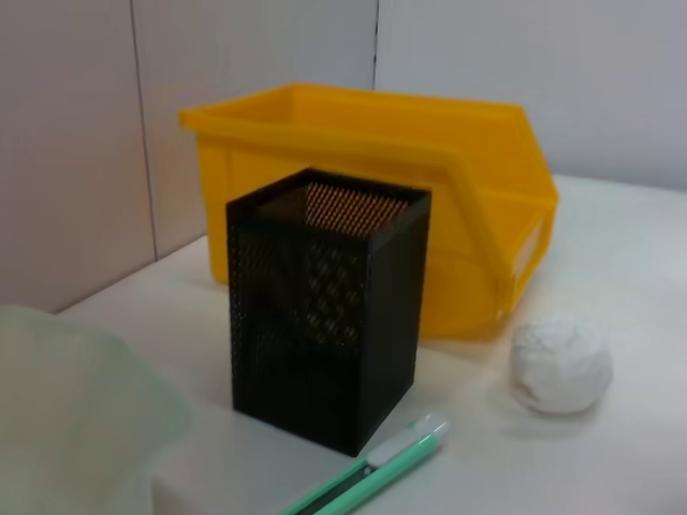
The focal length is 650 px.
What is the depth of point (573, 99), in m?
0.728
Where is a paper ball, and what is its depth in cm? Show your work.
Location: (560, 364)
Edges: (560, 318), (560, 415)
Size in the image = 415 - 318 = 97 px
Physical size ≈ 4.9 cm
Distance from the camera = focal length · physical size / size in the image = 650 · 4.9 / 97 = 32.8 cm
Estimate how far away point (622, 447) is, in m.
0.313
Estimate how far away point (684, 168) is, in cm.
71.0
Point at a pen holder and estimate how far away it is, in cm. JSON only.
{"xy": [327, 323], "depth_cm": 28.5}
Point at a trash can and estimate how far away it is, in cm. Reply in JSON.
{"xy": [429, 160], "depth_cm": 34.2}
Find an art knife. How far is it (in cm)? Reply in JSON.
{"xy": [376, 473], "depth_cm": 28.2}
